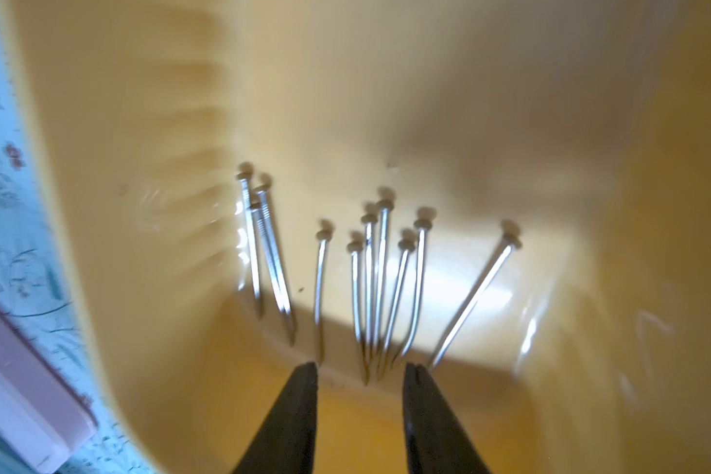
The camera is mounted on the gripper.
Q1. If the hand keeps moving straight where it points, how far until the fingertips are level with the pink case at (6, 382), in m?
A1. 0.110

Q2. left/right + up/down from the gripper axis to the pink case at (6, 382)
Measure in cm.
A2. left 29.4, down 15.9

